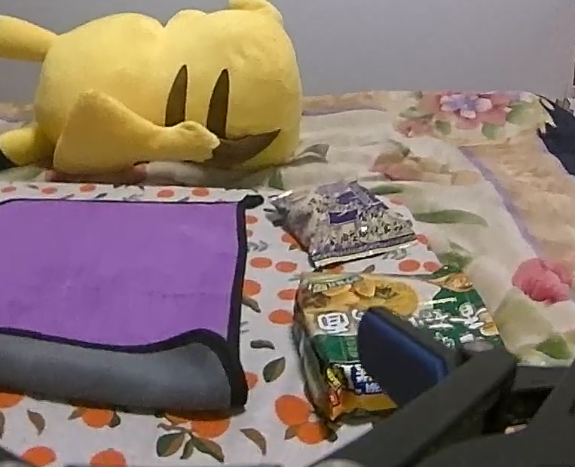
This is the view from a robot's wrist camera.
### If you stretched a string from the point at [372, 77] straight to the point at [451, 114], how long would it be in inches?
32.3 in

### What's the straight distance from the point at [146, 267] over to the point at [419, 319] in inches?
9.7 in

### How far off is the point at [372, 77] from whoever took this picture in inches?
69.9 in

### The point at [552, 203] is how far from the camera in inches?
27.5 in

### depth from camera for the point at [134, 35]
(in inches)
28.3 in

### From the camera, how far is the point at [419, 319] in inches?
14.9 in

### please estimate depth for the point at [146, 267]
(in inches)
19.2 in

